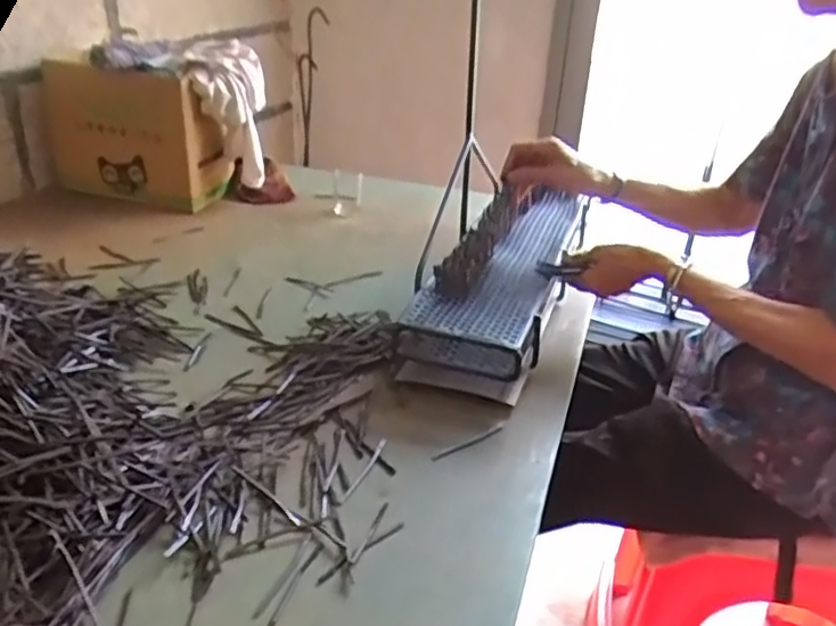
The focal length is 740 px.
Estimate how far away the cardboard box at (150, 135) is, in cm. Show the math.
Edge pixels: (48, 129), (234, 162)
True size ≈ 35.9 cm
Apparent size = √((234 − 48)² + (162 − 129)²) = 189 px
Depth = focal length × true size ÷ apparent size = 740 × 35.9 ÷ 189 = 140.6 cm
